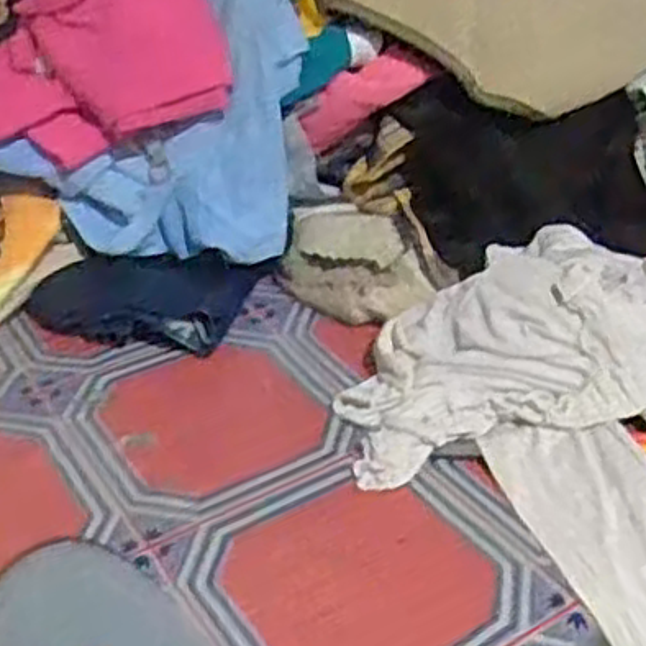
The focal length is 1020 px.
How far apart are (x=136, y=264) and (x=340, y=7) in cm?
25.3

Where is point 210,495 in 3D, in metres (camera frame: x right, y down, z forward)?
(-0.065, 0.101, 0.612)

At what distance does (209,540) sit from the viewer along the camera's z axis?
0.58m

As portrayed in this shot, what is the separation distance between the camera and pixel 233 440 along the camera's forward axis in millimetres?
655

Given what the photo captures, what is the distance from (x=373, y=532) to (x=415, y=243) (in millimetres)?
270

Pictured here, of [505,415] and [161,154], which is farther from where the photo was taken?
[161,154]

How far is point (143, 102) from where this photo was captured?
72.7 cm

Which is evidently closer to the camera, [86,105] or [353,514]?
[353,514]

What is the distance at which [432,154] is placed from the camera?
783mm

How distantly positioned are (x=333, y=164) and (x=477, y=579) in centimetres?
35.9

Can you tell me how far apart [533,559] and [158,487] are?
0.22 metres

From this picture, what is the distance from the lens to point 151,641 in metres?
0.41

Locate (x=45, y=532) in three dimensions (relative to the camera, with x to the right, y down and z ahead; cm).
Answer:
(-19.4, 14.6, 74.2)

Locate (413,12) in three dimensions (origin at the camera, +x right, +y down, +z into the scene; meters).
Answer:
(0.068, -0.234, 0.753)

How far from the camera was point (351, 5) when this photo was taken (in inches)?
30.11

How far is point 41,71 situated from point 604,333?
443mm

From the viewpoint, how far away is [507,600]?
538 millimetres

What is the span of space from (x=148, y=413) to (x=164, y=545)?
0.12 m

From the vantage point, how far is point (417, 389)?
66.3 centimetres

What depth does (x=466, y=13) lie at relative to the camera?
0.74 meters

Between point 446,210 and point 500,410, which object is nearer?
point 500,410
